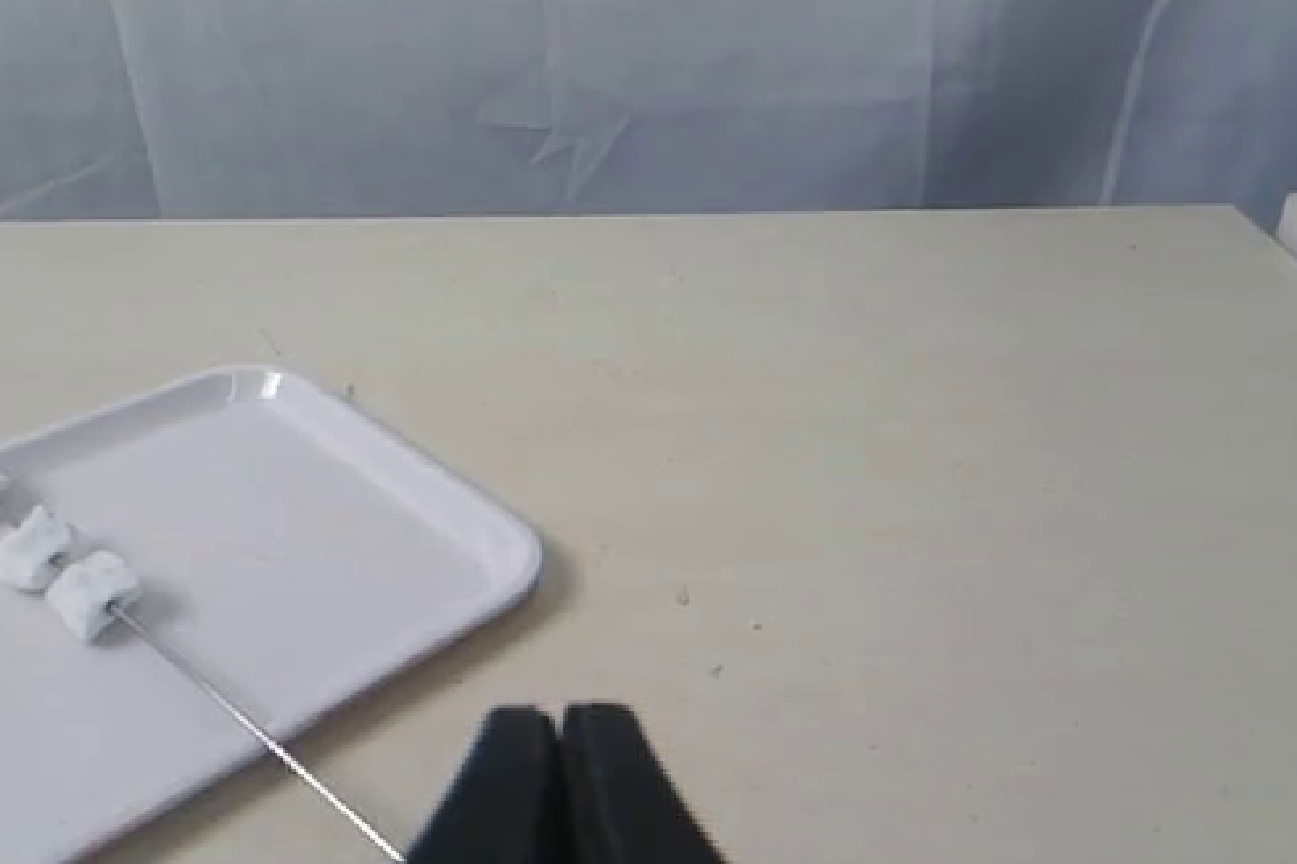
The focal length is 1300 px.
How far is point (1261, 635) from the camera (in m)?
0.394
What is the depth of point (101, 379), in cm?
53.7
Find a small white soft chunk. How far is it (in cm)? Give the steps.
Position in the image: (99, 585)
Edge pixels: (61, 620), (122, 563)
Apparent span = sqrt((122 - 61)^2 + (620 - 563)^2) = 83 px
Actual span: about 2.6 cm
Depth = focal length * actual span / apparent span = 1300 * 2.6 / 83 = 40.7 cm
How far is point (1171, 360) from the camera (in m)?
0.532
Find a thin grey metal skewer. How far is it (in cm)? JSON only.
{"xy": [167, 653], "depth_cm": 39.3}
